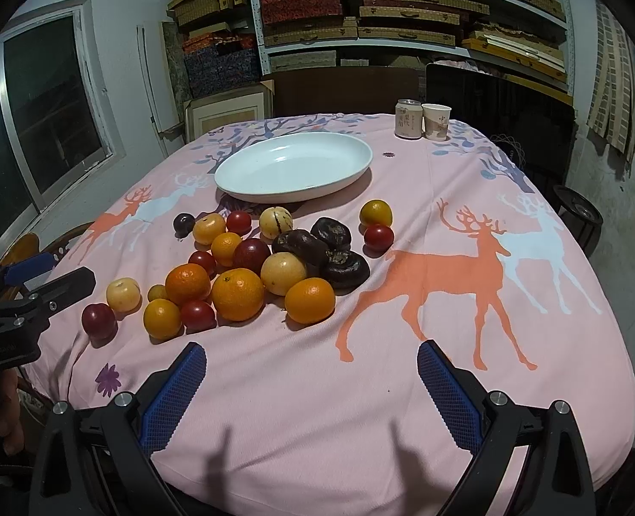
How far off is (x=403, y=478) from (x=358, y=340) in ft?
0.364

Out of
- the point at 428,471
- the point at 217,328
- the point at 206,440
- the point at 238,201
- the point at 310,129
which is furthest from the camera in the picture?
the point at 310,129

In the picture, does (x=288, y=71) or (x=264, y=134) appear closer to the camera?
(x=264, y=134)

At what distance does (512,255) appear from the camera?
0.243 meters

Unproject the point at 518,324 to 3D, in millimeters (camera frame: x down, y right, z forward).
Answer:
(57, 182, 180)

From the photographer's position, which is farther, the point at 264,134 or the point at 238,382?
the point at 264,134

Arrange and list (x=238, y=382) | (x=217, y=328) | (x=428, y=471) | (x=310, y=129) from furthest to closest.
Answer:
(x=310, y=129) > (x=217, y=328) > (x=238, y=382) > (x=428, y=471)

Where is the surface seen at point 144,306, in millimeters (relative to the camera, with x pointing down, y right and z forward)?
(51, -188, 238)

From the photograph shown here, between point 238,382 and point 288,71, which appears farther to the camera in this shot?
point 288,71

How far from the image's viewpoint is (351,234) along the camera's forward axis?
0.298 meters

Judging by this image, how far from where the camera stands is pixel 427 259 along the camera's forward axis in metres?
0.257

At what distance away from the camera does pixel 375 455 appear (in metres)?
0.124

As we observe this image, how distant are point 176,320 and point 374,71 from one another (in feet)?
4.865

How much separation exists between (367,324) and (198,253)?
7.22 inches

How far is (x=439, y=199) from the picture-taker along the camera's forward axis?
309mm

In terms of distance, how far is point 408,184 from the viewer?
37.3 cm

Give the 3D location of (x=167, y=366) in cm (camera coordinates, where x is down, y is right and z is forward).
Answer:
(8.9, -12.5, 18.0)

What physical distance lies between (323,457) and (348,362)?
0.243 ft

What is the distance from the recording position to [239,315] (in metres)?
0.203

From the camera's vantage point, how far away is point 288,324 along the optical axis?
0.690ft

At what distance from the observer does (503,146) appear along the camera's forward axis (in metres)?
1.087

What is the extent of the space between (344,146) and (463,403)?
0.460m

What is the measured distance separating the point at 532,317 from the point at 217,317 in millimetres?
295
